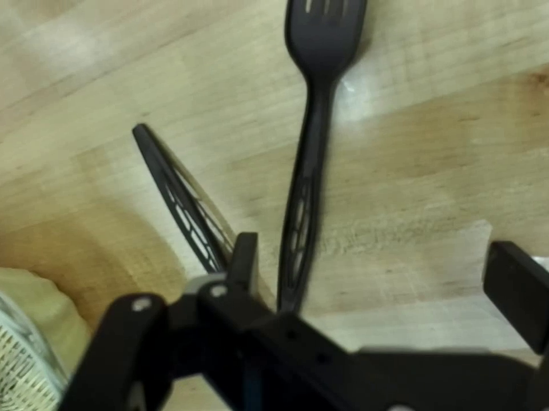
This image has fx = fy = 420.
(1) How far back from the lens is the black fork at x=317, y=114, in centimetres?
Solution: ~15.1 cm
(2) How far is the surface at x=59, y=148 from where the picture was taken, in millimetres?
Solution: ~208 mm
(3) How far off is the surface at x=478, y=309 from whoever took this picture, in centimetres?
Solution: ~16.2 cm
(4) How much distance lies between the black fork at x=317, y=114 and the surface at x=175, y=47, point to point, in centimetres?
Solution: ~6.3 cm
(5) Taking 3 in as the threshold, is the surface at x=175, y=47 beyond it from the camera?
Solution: Yes
